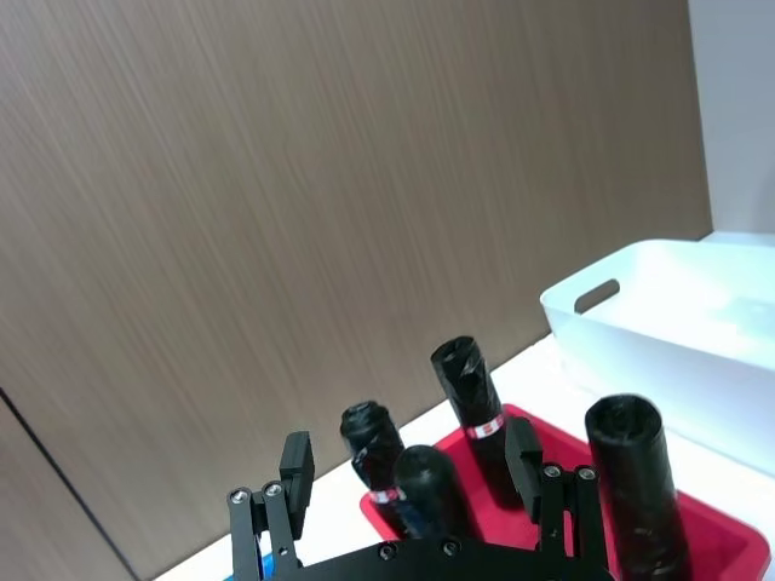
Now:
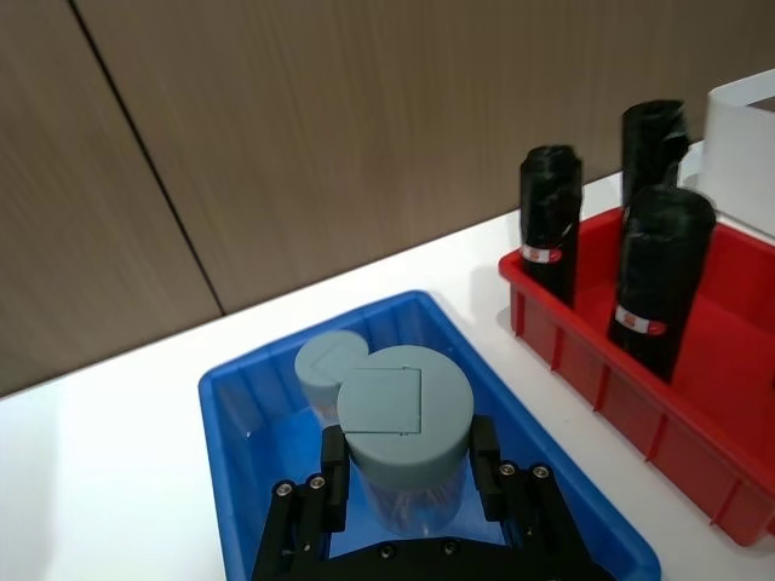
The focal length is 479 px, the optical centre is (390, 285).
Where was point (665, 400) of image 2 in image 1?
out of view
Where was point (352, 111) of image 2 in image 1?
[236, 379]
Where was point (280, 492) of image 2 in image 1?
on the gripper
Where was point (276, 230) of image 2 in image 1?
[184, 495]
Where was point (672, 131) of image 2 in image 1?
[465, 368]
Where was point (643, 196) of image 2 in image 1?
[402, 461]
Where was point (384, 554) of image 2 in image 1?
on the gripper
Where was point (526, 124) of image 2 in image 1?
[402, 347]
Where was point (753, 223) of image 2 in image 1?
hidden
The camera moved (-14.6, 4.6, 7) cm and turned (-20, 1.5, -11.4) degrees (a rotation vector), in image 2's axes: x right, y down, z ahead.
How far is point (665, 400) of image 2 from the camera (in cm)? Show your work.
In image 1: out of view, so can't triangulate
Estimated depth ≈ 25.9 cm
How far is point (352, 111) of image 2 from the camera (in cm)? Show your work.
In image 1: (236, 379)
Lens distortion: small
Corrected for the turn = (236, 379) rotated by (20, -1.5, 11.4) degrees = (222, 177)
Disparity in x = 222 - 352 = -130 px
Pixels from centre = 222 - 390 = -168 px
Depth = (focal length * move right - pixels from centre * move ahead) / disparity = (479 * (-14.6) - (-168) * 7) / (-130) = (-6993.4 - (-1176)) / (-130) = -5817.4 / (-130) = 44.7 cm
